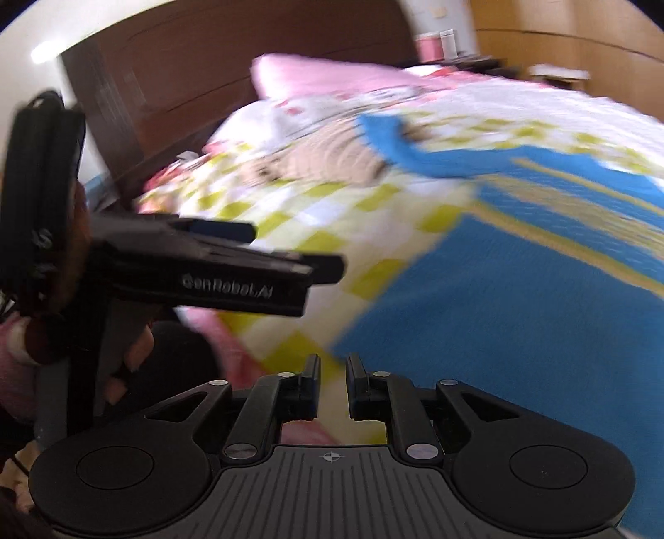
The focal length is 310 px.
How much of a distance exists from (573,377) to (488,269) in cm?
12.3

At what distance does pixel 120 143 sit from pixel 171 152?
0.599 feet

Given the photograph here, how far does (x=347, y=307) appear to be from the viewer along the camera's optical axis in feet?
0.90

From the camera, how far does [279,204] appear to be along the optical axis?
1.491 ft

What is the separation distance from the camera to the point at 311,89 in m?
0.78

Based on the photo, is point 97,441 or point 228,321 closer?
point 97,441

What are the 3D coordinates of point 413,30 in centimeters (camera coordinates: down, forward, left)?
(-132.3, 115.6, -41.3)

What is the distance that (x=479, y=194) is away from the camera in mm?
320

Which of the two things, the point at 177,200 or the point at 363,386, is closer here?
the point at 363,386

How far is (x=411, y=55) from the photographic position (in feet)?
4.02

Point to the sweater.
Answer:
(498, 315)

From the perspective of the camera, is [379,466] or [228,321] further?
[228,321]

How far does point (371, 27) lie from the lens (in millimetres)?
1036

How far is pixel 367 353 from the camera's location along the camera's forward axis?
22.9cm

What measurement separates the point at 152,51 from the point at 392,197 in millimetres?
955

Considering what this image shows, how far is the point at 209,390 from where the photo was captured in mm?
80

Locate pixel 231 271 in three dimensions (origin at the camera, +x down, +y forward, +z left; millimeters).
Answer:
(-5, 113, 39)

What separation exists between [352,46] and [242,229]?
1.25 m
